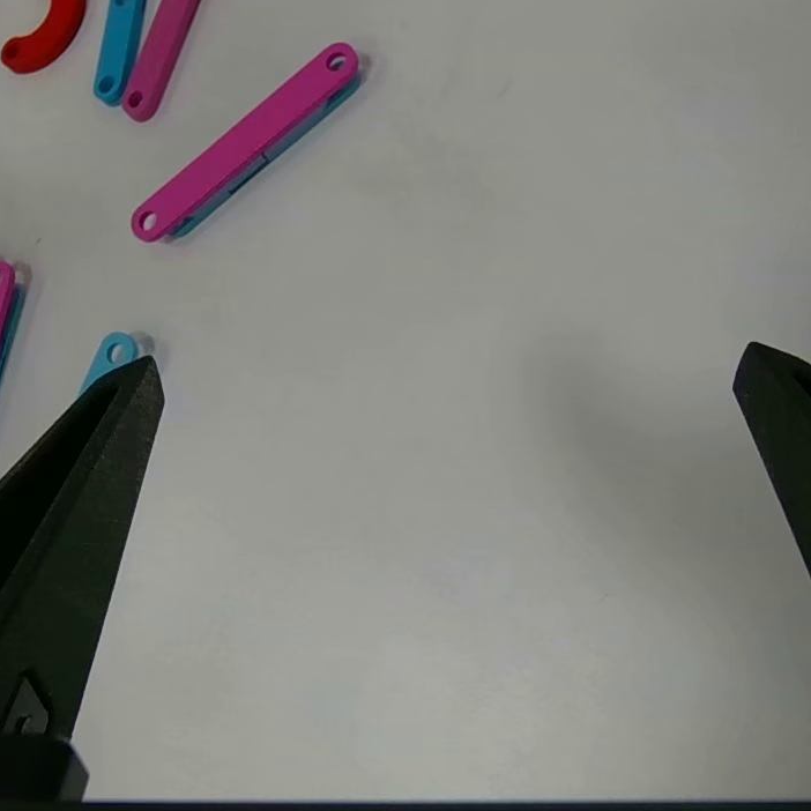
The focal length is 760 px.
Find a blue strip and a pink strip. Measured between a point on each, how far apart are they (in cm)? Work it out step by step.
Blue strip: pixel (275, 150), depth ≈ 34.6 cm
Pink strip: pixel (317, 81), depth ≈ 33.1 cm
Offset in the image plane ≈ 3.3 cm
Depth offset = 34.6 - 33.1 = 1.5 cm
Distance = sqrt(offset in the image plane^2 + depth offset^2) = sqrt(3.3^2 + 1.5^2) = 3.6 cm
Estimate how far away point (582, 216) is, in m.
0.295
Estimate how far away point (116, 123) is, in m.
0.386
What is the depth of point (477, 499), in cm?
28.7
